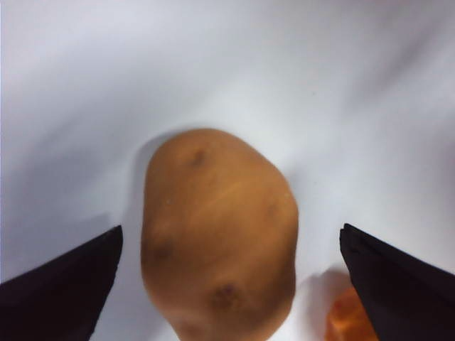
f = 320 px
Operator: Estimate the sideways and vertical offset of the tan potato near (217, 235) from the gripper's line of sight. Report lengths in cm.
Robot: 0.5 cm left and 1.0 cm up
